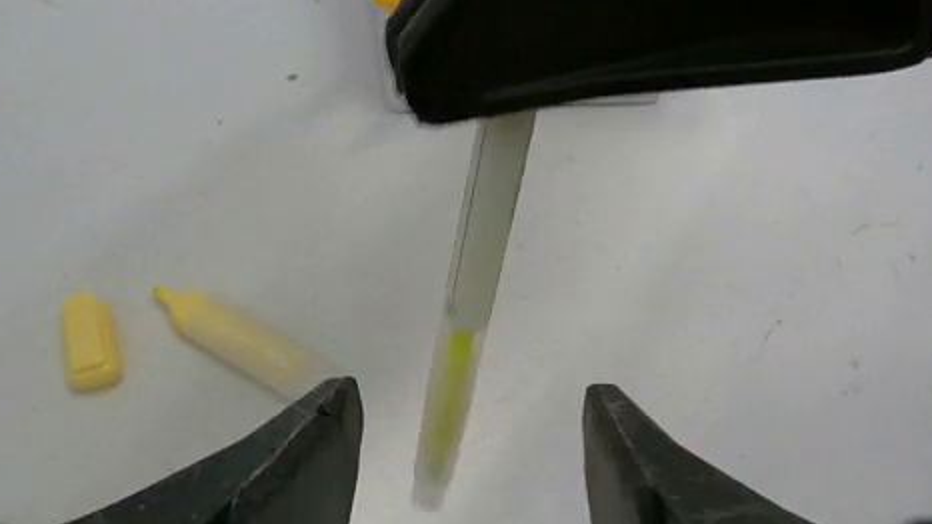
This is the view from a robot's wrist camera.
Prompt: Is the small yellow block near <93, 345> on the gripper's right or left side? Tell me briefly.
Response: I'd say left.

Prompt: What is the depth gap between the gripper fingertips and the small yellow block near <93, 345>, along the approach direction only? Round it. Tell me briefly.
Response: 13 centimetres along the approach axis.

